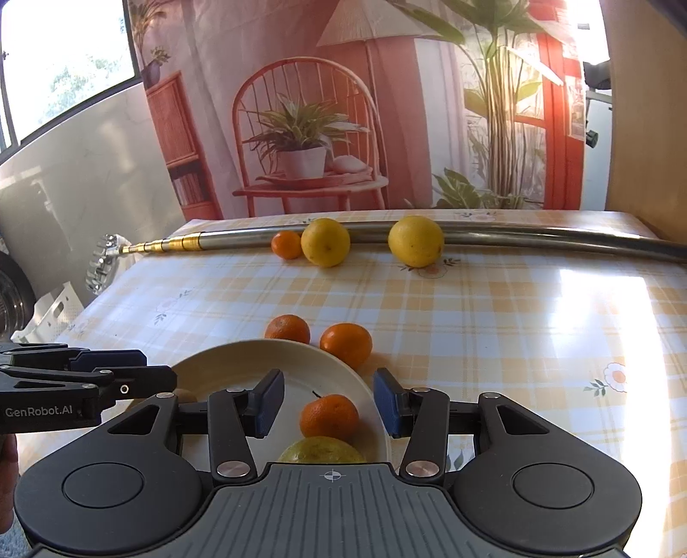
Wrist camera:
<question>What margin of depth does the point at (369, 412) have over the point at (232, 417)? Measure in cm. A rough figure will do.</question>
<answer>Roughly 10 centimeters.</answer>
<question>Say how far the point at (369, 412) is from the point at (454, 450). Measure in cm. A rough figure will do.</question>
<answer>6 centimeters or so.</answer>
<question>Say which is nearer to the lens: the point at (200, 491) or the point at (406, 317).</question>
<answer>The point at (200, 491), it seems.</answer>
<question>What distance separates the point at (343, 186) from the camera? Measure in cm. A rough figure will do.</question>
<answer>About 80 centimeters from the camera.</answer>
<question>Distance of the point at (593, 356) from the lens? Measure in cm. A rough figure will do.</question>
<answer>The depth is 19 centimeters.</answer>
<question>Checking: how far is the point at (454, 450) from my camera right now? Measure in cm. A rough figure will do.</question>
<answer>The point at (454, 450) sits about 17 centimeters away.</answer>
